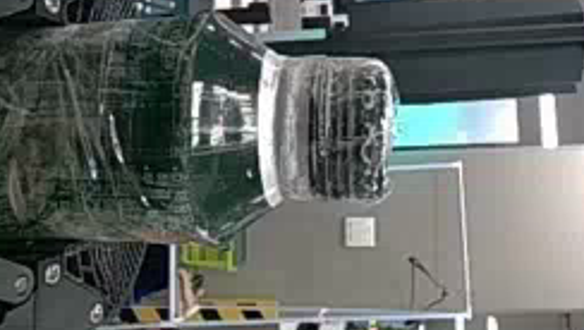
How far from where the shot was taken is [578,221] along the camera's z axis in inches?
81.34

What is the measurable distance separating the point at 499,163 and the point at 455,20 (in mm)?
854

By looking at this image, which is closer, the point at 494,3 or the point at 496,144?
the point at 494,3

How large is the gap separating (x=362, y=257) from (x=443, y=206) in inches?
15.88

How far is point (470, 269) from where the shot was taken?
212.2 cm

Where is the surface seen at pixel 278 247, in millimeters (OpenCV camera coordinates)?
(-52, 352, 2272)

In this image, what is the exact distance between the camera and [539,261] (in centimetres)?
208.5

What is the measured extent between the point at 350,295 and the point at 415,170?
59.1 cm

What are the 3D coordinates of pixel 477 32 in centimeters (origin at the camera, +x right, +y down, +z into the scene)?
(53.3, -38.2, 143.6)

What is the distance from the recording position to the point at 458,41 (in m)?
1.46

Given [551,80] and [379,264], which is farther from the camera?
[379,264]

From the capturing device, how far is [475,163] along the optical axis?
84.23 inches

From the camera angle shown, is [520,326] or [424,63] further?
[520,326]

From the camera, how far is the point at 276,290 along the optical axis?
2272 mm

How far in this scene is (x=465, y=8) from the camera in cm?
152.5

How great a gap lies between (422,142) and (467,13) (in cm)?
79.8

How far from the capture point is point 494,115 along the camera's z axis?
2.17m
